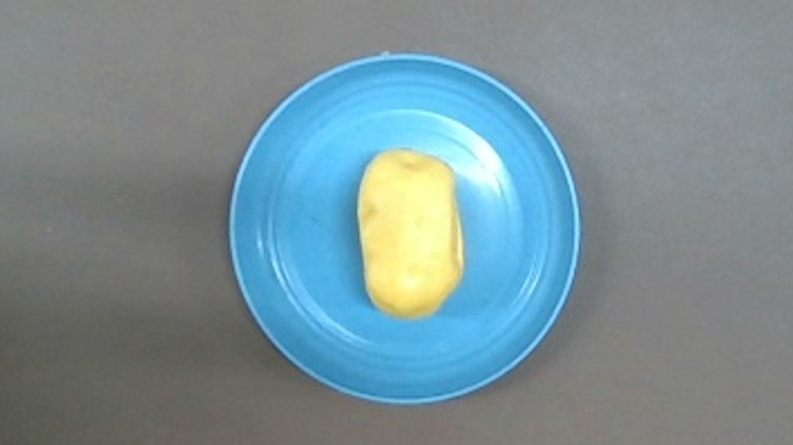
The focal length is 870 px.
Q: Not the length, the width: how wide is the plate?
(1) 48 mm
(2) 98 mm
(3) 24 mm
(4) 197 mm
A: 4
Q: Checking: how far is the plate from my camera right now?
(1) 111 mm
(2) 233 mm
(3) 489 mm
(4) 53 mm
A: 3
